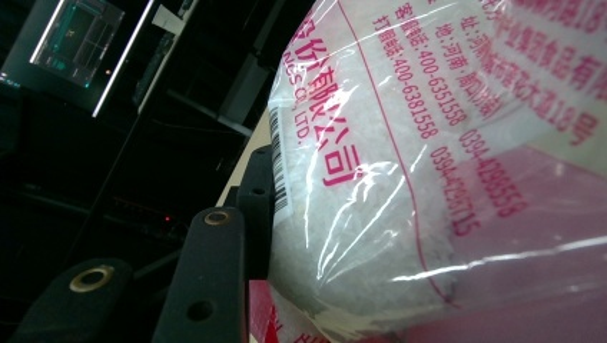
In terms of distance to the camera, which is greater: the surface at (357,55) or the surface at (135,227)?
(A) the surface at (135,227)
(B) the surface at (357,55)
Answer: (A) the surface at (135,227)
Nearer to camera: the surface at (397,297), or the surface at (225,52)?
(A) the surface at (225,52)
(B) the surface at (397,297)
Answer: (B) the surface at (397,297)
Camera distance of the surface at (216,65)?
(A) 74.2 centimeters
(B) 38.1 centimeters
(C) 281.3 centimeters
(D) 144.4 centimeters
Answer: (D) 144.4 centimeters
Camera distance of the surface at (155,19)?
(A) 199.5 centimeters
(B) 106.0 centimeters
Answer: (B) 106.0 centimeters
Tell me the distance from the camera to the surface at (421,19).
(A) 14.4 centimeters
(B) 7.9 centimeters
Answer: (B) 7.9 centimeters
